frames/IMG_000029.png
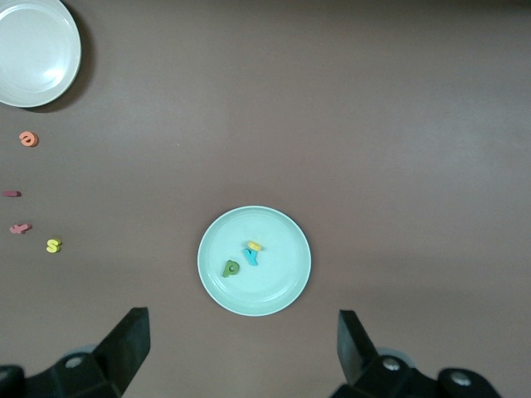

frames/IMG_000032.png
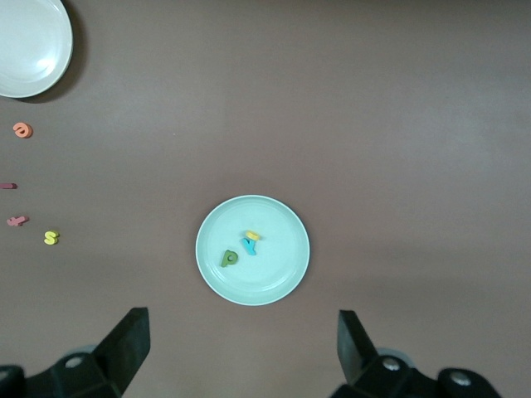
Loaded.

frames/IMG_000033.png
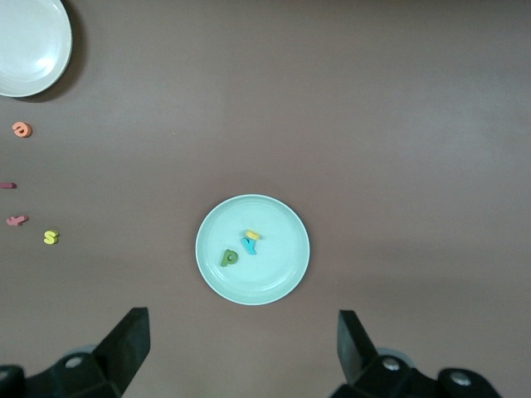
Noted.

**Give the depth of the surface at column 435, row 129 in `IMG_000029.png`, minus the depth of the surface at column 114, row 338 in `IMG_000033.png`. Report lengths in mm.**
436

